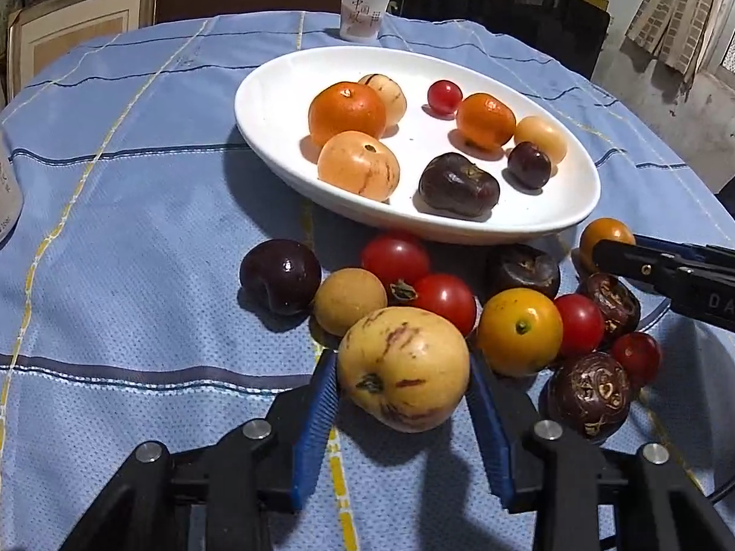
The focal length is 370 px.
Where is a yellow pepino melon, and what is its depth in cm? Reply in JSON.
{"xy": [404, 369], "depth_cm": 10.3}
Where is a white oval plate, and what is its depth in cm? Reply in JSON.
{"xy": [274, 113], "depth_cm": 22.3}
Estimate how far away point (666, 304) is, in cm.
20.9
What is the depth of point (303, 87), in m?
0.26
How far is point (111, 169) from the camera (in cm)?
18.5
